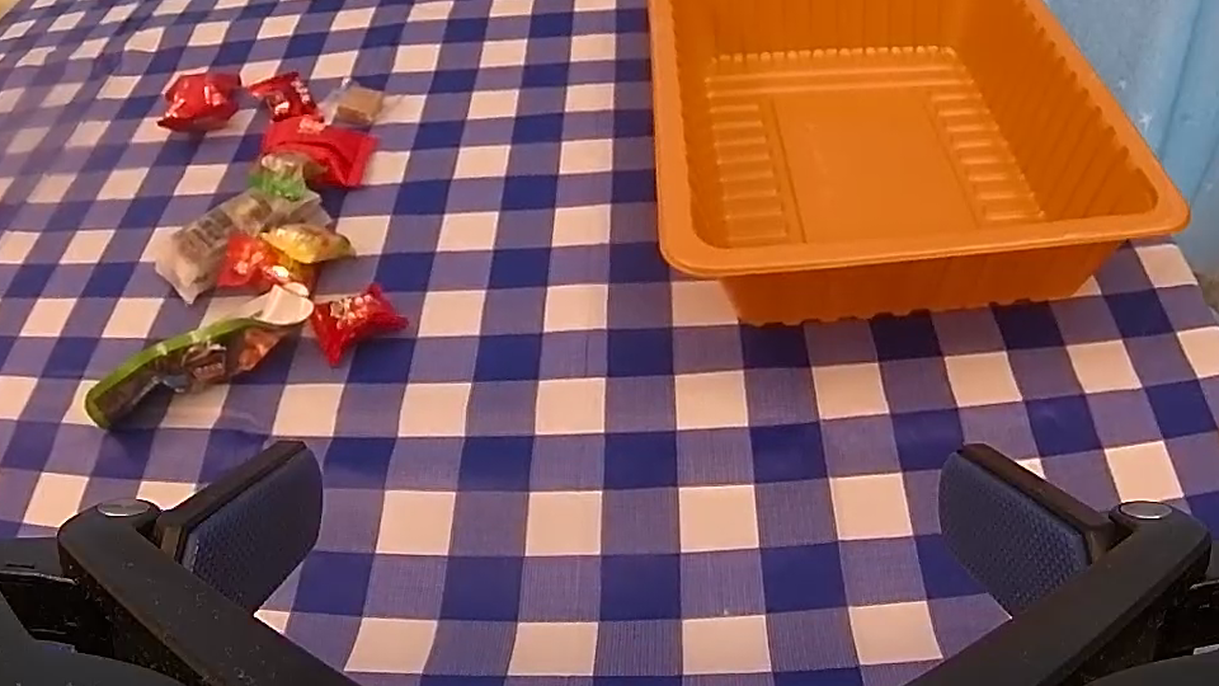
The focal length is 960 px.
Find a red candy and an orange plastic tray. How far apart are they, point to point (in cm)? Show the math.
Red candy: pixel (340, 322), depth ≈ 39.3 cm
Orange plastic tray: pixel (884, 127), depth ≈ 49.5 cm
Offset in the image plane ≈ 27.5 cm
Depth offset = 49.5 - 39.3 = 10.2 cm
Distance = sqrt(offset in the image plane^2 + depth offset^2) = sqrt(27.5^2 + 10.2^2) = 29.3 cm
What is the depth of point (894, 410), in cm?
35.4
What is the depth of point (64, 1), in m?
0.70
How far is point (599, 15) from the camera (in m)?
0.60
